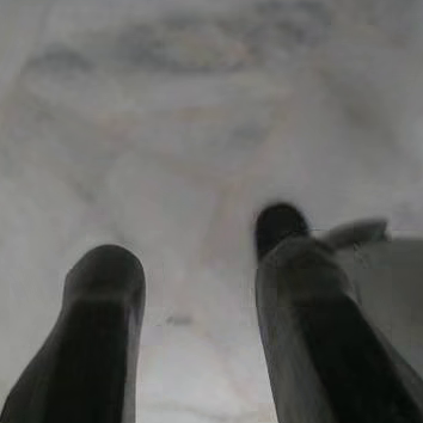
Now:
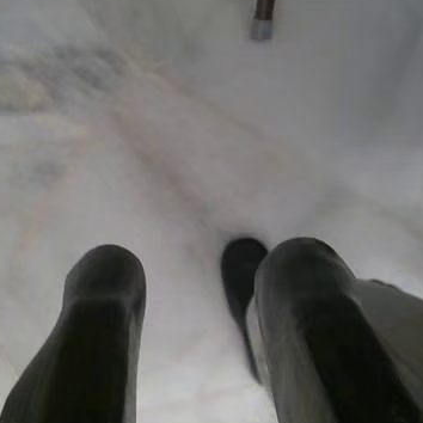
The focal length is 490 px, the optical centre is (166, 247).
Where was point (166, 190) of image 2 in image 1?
[378, 148]
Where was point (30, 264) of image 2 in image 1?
[229, 234]
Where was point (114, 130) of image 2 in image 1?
[320, 87]
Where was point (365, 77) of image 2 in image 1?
out of view
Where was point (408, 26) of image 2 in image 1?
out of view
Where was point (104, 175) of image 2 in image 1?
[310, 135]
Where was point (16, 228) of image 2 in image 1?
[213, 197]
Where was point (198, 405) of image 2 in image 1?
hidden
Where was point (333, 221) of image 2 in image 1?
out of view
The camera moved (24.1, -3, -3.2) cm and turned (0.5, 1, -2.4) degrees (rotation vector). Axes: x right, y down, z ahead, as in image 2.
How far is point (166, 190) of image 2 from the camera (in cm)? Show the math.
In image 1: (378, 148)
Lens distortion: small
Corrected for the turn = (378, 148) rotated by (-0.5, -1, 2.4) degrees = (371, 162)
Shift in x = 371 - 166 = 205 px
Pixels from centre = 371 - 166 = 205 px
Depth = (focal length * move right - pixels from centre * move ahead) / shift = (490 * 24.1 - 205 * (-3.2)) / 205 = (11809 - (-656)) / 205 = 12465 / 205 = 60.8 cm
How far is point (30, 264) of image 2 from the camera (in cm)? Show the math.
In image 1: (229, 234)
Lens distortion: small
Corrected for the turn = (229, 234) rotated by (-0.5, -1, 2.4) degrees = (221, 241)
Shift in x = 221 - 30 = 191 px
Pixels from centre = 221 - 166 = 55 px
Depth = (focal length * move right - pixels from centre * move ahead) / shift = (490 * 24.1 - 55 * (-3.2)) / 191 = (11809 - (-176)) / 191 = 11985 / 191 = 62.7 cm
